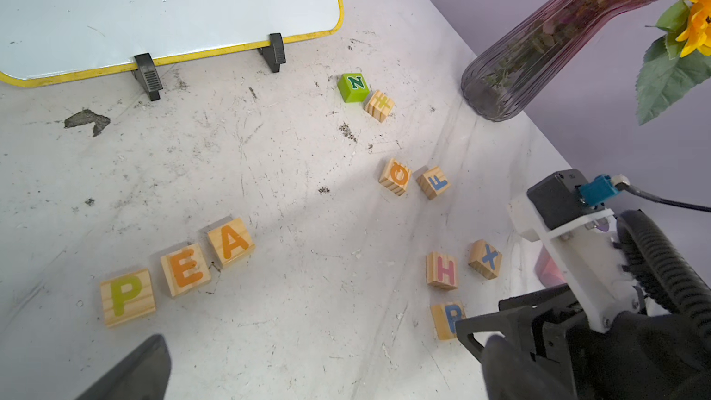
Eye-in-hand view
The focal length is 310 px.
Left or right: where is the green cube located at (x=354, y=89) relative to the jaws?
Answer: right
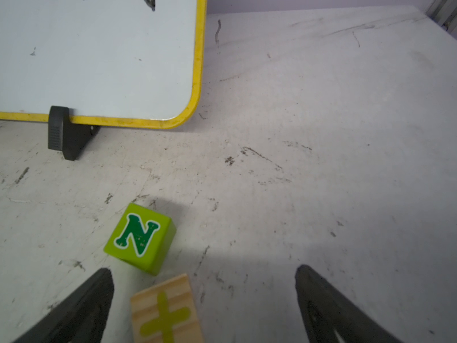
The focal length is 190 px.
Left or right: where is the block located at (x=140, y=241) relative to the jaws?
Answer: left
